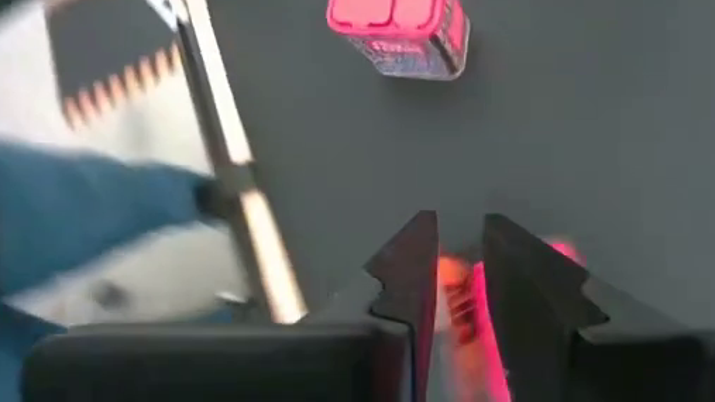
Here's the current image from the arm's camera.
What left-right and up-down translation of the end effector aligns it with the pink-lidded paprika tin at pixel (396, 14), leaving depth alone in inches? left: 0.9 inches and up: 1.5 inches
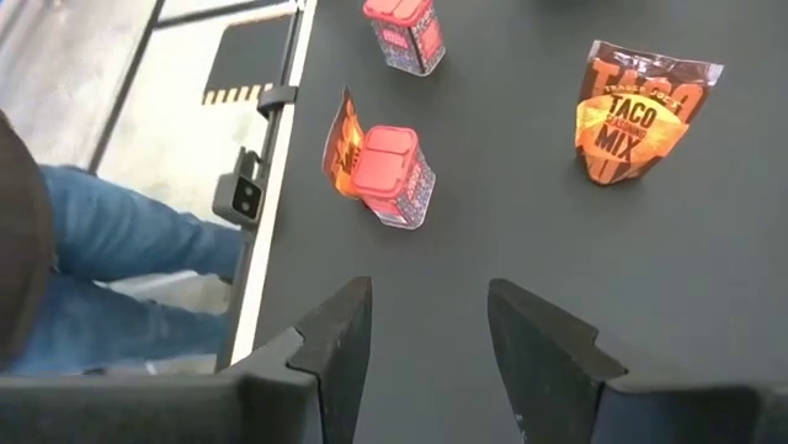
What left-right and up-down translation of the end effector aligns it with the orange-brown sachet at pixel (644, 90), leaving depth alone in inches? right: 6.4 inches and up: 1.8 inches
